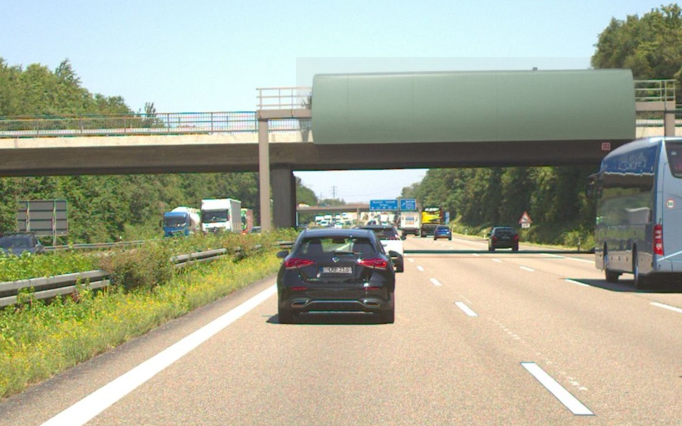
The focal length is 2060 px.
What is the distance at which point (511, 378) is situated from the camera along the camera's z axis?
20.1 metres

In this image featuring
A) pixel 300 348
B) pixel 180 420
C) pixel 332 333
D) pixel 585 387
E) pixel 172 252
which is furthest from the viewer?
pixel 172 252

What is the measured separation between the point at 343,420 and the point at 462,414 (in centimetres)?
112

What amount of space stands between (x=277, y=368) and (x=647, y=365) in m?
4.09

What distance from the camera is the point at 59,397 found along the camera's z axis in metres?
18.0

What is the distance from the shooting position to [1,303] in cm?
2494

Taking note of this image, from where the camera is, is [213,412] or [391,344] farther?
[391,344]

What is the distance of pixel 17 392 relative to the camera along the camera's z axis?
1712 cm

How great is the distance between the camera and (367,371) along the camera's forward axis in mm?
20960

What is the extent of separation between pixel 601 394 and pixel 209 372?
4.31 m

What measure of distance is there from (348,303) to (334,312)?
366mm

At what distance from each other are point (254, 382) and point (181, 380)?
70cm

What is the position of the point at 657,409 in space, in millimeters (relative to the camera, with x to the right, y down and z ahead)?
(2631, 1626, 17022)

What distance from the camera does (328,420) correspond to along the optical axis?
15753 millimetres

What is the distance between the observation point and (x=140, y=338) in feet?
85.2

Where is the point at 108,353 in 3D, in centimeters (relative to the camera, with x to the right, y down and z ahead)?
(-256, 154, 2268)

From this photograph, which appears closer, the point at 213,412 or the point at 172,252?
the point at 213,412

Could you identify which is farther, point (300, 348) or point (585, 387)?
point (300, 348)

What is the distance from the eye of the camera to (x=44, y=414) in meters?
16.3

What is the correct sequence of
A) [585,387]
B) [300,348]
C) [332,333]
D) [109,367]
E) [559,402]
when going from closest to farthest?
[559,402] → [585,387] → [109,367] → [300,348] → [332,333]

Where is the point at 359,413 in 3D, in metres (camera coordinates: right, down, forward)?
(0.15, 1.60, 16.53)

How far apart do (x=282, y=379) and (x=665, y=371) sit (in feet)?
13.4

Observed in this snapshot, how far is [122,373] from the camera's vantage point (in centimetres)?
2048
